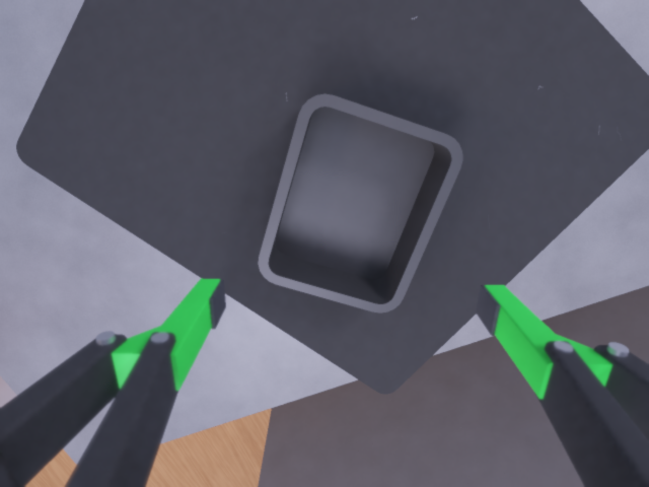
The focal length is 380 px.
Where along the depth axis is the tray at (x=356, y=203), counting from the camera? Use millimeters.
about 285 millimeters
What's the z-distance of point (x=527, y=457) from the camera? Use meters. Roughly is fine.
about 0.58 meters
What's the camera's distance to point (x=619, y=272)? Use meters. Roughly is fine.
about 0.31 meters
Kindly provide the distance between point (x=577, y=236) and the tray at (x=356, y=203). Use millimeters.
about 176 millimeters
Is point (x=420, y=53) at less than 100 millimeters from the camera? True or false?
false
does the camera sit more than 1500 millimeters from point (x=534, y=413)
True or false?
false
